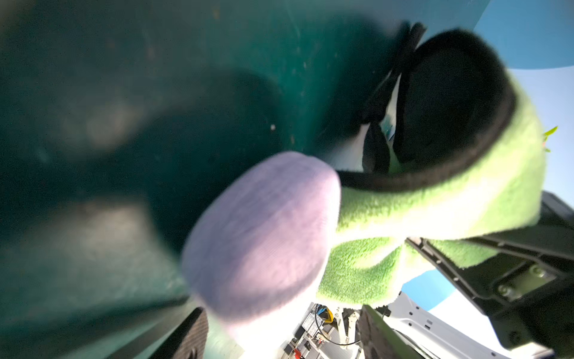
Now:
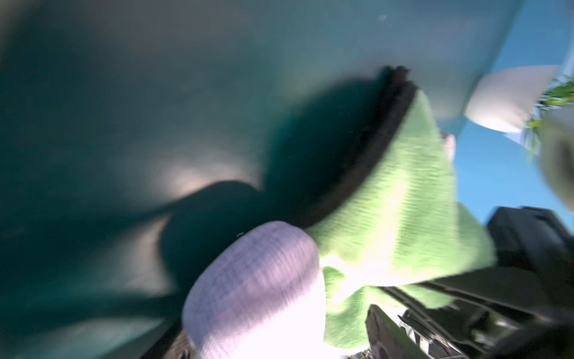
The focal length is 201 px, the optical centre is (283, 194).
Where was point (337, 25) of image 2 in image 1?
out of view
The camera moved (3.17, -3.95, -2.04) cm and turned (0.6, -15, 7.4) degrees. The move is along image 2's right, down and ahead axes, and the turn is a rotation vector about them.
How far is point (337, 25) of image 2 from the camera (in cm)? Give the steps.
Same point in image 1: out of view, so can't triangulate
Depth by eye ≈ 8.0 cm
